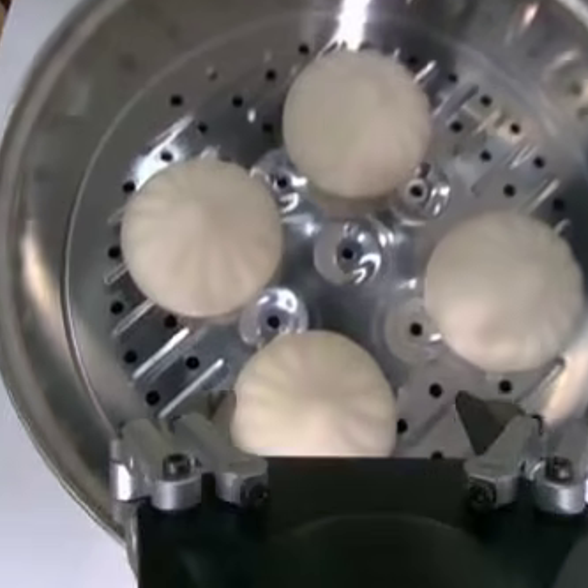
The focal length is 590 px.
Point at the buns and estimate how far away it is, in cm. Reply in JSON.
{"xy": [200, 235], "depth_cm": 26.3}
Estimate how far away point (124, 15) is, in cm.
26.4
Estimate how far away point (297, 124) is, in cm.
29.6
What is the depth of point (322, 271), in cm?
30.8
